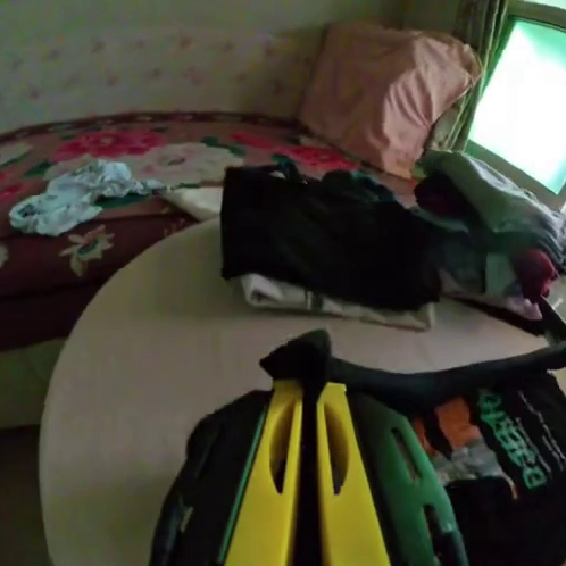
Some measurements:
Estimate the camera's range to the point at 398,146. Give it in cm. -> 184.8 cm
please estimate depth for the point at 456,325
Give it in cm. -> 64.2 cm
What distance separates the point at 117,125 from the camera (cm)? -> 197.2 cm
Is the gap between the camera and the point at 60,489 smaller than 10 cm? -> no
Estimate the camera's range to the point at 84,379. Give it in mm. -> 376 mm
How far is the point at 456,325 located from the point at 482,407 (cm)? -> 22.4 cm
